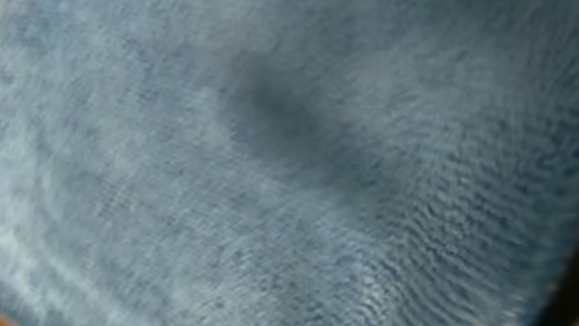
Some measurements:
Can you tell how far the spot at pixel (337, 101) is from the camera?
Approx. 4.3 in.

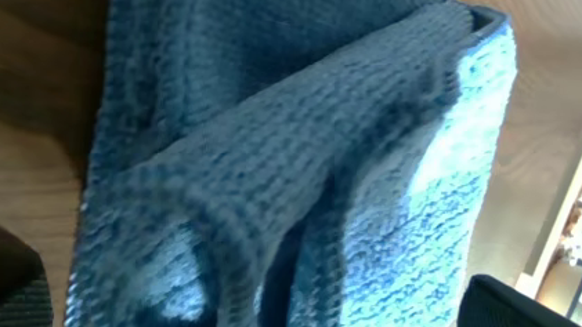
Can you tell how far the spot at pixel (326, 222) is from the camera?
Approx. 2.8 in.

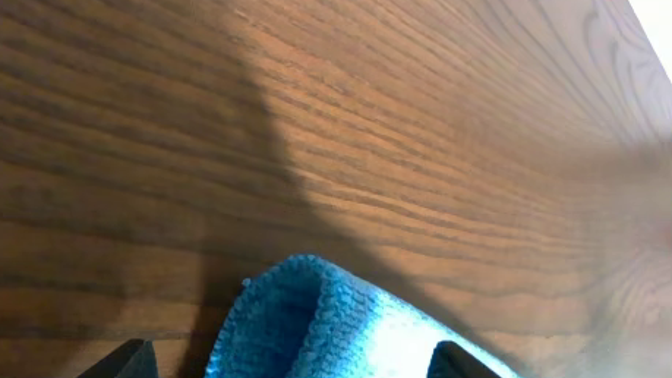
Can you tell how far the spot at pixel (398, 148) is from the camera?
Approx. 7.6 in.

